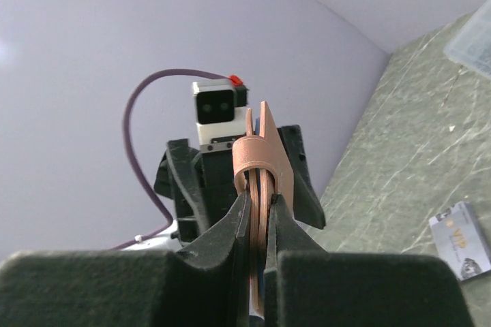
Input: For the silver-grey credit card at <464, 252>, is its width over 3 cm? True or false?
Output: True.
